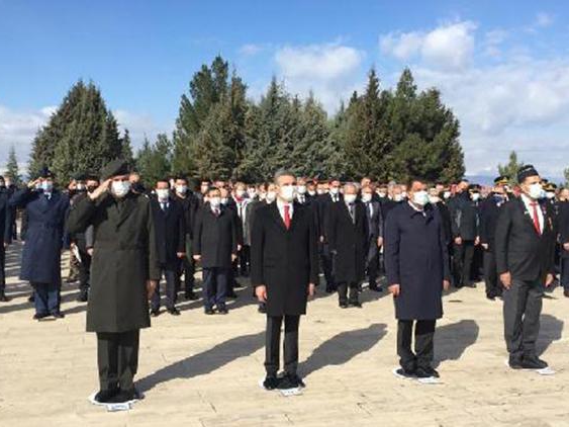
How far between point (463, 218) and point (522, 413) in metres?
7.95

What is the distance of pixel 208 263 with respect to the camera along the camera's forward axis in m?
9.63

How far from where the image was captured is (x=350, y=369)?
21.3 ft

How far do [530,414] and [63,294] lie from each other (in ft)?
28.5

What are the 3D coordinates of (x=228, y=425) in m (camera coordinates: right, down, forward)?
(-0.44, 1.66, 4.83)

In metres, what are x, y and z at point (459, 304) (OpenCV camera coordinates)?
(3.07, 1.59, 10.78)

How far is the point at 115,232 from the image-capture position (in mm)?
5342

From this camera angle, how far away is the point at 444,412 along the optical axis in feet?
17.0

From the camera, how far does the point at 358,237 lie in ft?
35.1

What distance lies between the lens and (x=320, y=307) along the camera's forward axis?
33.8 feet

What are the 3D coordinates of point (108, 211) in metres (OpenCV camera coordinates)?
(-1.53, -0.01, 5.36)

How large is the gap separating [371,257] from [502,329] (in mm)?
3924

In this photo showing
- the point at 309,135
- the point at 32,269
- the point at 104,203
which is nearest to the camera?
the point at 104,203

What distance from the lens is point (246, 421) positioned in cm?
493

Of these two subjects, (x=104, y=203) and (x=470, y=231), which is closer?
(x=104, y=203)

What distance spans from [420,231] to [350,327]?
2.80 metres

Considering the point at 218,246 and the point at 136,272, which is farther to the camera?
the point at 218,246

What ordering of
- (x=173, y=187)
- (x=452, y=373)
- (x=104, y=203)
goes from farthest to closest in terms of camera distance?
(x=173, y=187), (x=452, y=373), (x=104, y=203)

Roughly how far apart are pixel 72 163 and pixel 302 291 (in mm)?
38136

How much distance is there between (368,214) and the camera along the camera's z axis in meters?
11.8

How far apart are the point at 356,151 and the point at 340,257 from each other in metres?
33.1

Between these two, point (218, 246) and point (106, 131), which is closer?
point (218, 246)

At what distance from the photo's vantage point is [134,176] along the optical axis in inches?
335
